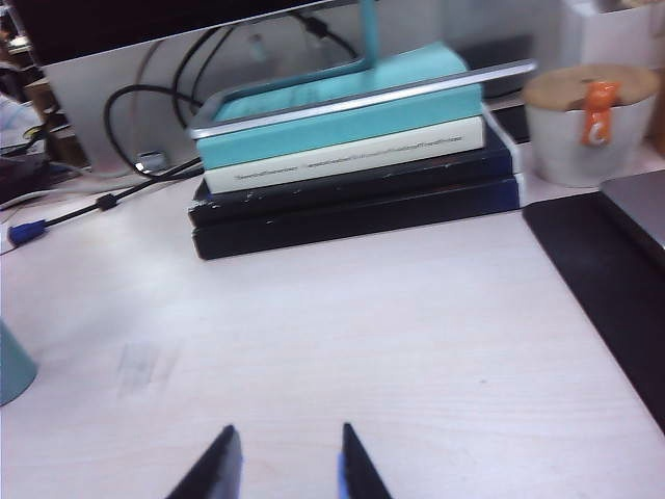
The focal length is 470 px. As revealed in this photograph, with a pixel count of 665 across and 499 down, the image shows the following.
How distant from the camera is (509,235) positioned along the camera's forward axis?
0.381m

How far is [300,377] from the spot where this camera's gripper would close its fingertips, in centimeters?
20.7

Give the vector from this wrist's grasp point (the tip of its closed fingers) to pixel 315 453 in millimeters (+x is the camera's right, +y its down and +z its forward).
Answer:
(-3, 72, 155)

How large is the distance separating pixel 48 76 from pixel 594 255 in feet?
2.179

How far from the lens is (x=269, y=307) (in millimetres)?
364

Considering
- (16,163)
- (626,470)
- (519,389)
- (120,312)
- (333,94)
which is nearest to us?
(626,470)

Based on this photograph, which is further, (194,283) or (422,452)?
(194,283)

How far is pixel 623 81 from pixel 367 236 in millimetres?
242

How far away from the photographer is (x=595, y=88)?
358mm

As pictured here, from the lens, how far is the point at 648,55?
0.419m

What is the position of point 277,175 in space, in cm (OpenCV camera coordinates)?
(-5.5, -6.7, 43.3)

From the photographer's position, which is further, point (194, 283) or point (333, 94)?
point (333, 94)

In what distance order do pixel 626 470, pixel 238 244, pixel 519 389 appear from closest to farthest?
pixel 626 470 < pixel 519 389 < pixel 238 244

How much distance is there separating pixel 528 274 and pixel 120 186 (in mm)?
545

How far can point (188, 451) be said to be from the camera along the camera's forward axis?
268mm

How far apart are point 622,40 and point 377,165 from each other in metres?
0.243

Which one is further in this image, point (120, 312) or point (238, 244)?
point (238, 244)

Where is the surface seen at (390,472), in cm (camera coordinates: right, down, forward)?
(2.5, 11.1, 23.4)

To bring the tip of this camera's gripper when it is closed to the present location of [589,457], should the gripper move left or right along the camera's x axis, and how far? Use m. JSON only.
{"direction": "right", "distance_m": 0.126}

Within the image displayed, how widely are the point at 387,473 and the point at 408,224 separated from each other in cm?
23.0

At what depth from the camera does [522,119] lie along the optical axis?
55.4cm

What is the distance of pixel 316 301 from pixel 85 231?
1.125 feet

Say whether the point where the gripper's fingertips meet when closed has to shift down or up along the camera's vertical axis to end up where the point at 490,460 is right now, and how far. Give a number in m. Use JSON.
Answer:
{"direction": "down", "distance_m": 0.065}

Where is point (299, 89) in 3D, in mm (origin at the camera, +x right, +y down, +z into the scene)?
(-42, -170, 508)

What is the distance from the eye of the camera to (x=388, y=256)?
1.282 feet

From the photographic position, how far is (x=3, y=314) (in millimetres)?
432

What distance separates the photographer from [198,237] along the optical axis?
1.414 ft
